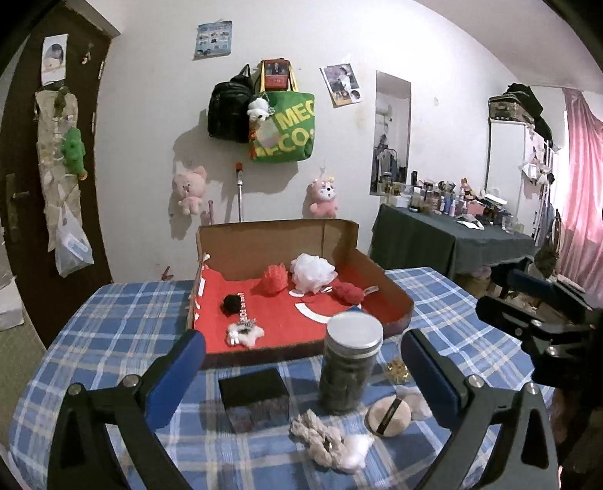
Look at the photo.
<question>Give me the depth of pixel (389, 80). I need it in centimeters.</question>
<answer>123.7</answer>
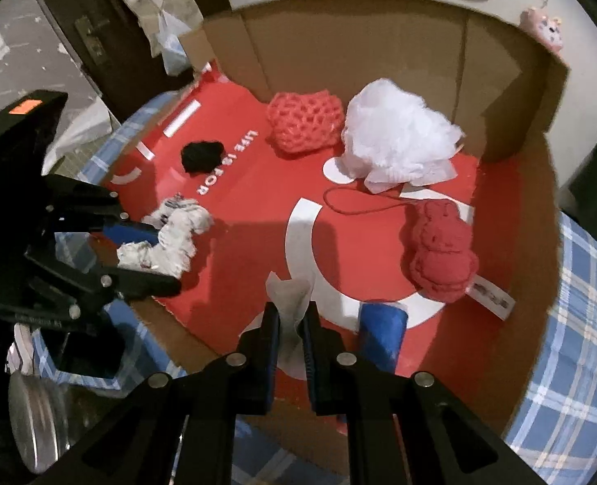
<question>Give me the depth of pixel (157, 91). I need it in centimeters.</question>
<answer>85.9</answer>
